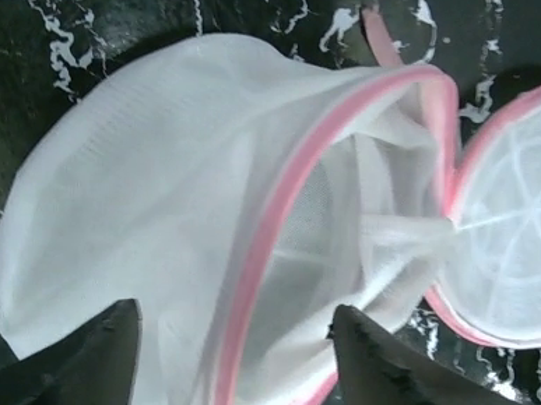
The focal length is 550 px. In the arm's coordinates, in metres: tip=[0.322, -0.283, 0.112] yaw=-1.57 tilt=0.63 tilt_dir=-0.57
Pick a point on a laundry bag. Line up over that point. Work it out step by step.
Laundry bag: at (235, 186)
Spot straight below the gripper: (238, 314)
Gap right in the image ~ 0.010 m
Gap up in the image ~ 0.028 m
Image right, in the arm's axes = (cos(yaw), sin(yaw)) = (cos(-1.57), sin(-1.57)) = (0.001, -1.000)
Image up, in the arm's axes = (-sin(yaw), cos(yaw)) = (1.000, 0.001)
Move = gap right * image right + gap up * image up = 0.010 * (0.001, -1.000) + 0.028 * (1.000, 0.001) = (0.028, -0.010) m
New position = tip + move = (0.322, -0.283) + (0.028, -0.010) = (0.350, -0.293) m
Length of the move = sqrt(0.028**2 + (-0.010)**2) = 0.030 m
Lined up to begin with (within 0.02 m)? 0.030 >= 0.02, so no
